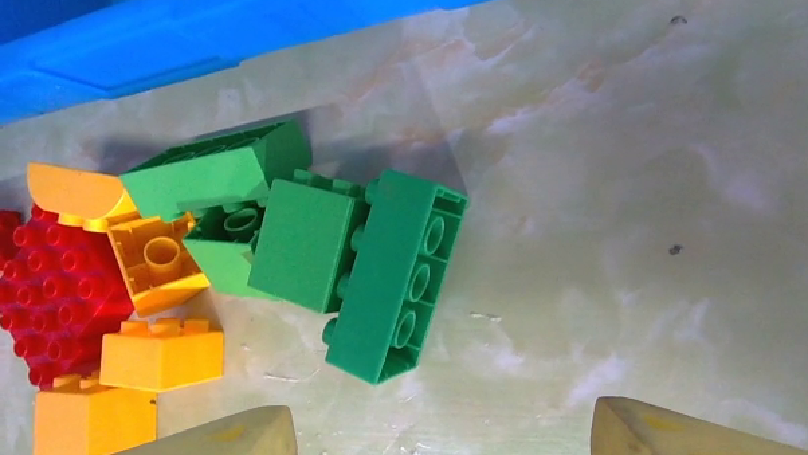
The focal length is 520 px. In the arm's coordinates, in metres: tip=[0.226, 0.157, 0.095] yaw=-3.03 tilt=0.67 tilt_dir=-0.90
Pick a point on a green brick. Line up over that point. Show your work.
Green brick: pixel (396, 275)
Where the gripper would land: (542, 361)
Gap right in the image ≈ -0.035 m
Gap up in the image ≈ 0.028 m
Image right, in the arm's axes = (cos(yaw), sin(yaw)) = (cos(-3.03), sin(-3.03)) = (-0.994, -0.111)
Image up, in the arm's axes = (-sin(yaw), cos(yaw)) = (0.111, -0.994)
Move = gap right · image right + gap up · image up = -0.035 · (-0.994, -0.111) + 0.028 · (0.111, -0.994) = (0.038, -0.024) m
New position = tip + move = (0.226, 0.157) + (0.038, -0.024) = (0.264, 0.133) m
Distance to move = √(0.038² + (-0.024)²) = 0.045 m
Lined up before moving (within 0.02 m)? 0.045 ≥ 0.02, so no
